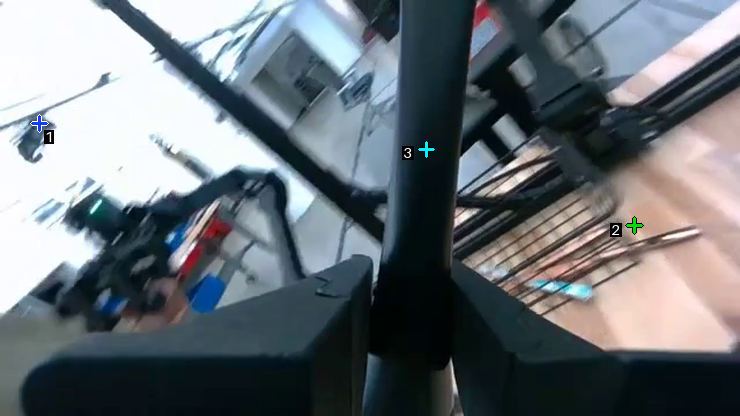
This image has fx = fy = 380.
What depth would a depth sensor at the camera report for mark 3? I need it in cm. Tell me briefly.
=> Looks like 9.0cm.
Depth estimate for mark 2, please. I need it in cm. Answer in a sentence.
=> It's 49.0cm away.
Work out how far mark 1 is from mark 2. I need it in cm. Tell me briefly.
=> roughly 503.6cm
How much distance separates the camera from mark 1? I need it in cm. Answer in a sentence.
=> It's 377.6cm away.
